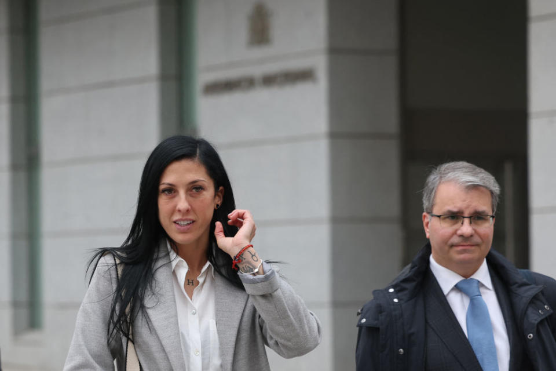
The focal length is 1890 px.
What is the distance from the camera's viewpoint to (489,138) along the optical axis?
78.4 ft

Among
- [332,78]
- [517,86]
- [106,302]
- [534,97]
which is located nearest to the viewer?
[106,302]

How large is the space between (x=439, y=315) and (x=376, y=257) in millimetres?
12672

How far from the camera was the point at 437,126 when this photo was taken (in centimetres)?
2309

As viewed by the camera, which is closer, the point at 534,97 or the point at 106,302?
the point at 106,302

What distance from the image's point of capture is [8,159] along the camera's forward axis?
86.2 feet

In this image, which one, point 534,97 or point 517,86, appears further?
point 517,86

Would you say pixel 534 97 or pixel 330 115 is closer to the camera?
pixel 534 97

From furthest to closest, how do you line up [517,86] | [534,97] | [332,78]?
[517,86]
[332,78]
[534,97]

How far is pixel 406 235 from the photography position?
22.3m

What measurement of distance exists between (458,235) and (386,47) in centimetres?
1316

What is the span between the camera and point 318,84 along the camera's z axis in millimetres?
20109

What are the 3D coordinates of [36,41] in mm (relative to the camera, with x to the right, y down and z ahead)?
(-3441, -2048, 26844)

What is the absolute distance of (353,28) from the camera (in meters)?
20.4

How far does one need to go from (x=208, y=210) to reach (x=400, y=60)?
1429 centimetres

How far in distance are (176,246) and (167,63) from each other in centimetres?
1554

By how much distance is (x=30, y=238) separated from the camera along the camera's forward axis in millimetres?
26734

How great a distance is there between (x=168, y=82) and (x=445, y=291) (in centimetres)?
1546

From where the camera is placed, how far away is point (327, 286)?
20094mm

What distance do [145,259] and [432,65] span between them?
51.5 ft

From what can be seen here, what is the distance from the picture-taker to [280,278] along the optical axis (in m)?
7.48

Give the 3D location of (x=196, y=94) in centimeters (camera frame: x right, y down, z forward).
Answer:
(-101, -113, 2333)

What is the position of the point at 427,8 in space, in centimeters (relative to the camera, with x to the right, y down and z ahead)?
(184, -218, 2319)
